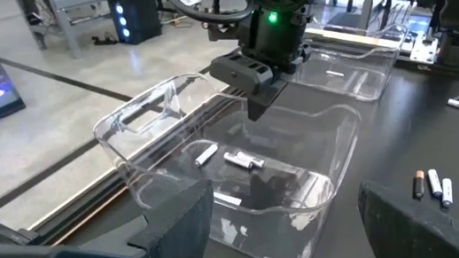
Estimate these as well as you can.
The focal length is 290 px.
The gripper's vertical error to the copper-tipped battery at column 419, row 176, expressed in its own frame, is 11.2 cm down.
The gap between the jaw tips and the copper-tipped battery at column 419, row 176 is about 33.5 cm.
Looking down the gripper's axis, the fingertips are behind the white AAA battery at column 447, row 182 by 23.3 cm.
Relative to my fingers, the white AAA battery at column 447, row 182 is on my right.
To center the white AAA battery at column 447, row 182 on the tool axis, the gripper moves 22.8 cm right and 11.3 cm down.
